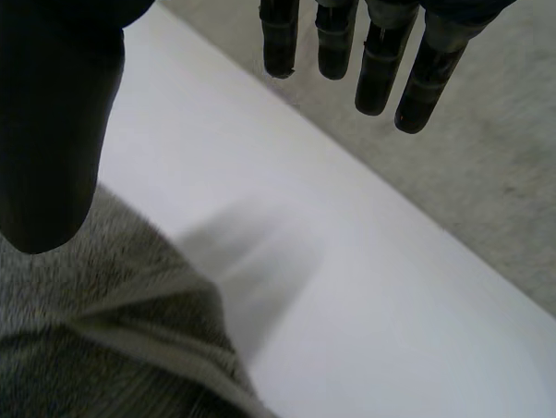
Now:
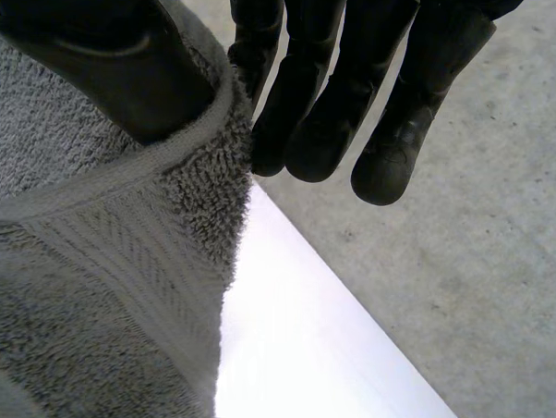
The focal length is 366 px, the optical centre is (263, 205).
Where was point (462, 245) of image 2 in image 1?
[539, 103]
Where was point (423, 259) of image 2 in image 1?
[487, 133]
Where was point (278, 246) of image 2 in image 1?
[305, 150]
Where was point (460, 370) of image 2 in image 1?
[549, 259]
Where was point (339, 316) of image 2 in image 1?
[392, 220]
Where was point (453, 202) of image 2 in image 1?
[521, 48]
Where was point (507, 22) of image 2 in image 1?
out of view
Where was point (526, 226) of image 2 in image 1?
out of view
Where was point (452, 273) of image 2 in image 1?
[528, 142]
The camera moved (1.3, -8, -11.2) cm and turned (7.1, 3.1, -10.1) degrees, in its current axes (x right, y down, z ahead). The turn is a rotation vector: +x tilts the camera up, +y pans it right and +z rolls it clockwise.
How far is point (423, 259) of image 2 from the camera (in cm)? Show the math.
Same point in image 1: (487, 133)
Lens distortion: small
Corrected for the turn = (487, 133) rotated by (-7.1, -3.1, 10.1) degrees = (463, 217)
Shift in y = 217 - 259 = -42 px
Pixels from centre = 217 - 205 = 12 px
Depth = (focal length * move down - pixels from centre * move ahead) / shift = (366 * (-8) - 12 * (-11.2)) / (-42) = (-2928 - (-134.4)) / (-42) = -2793.6 / (-42) = 66.5 cm
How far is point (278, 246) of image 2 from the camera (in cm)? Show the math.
Same point in image 1: (305, 150)
Lens distortion: small
Corrected for the turn = (305, 150) rotated by (-7.1, -3.1, 10.1) degrees = (290, 202)
Shift in y = 202 - 246 = -44 px
Pixels from centre = 202 - 205 = -3 px
Depth = (focal length * move down - pixels from centre * move ahead) / shift = (366 * (-8) - (-3) * (-11.2)) / (-44) = (-2928 - 33.6) / (-44) = -2961.6 / (-44) = 67.3 cm
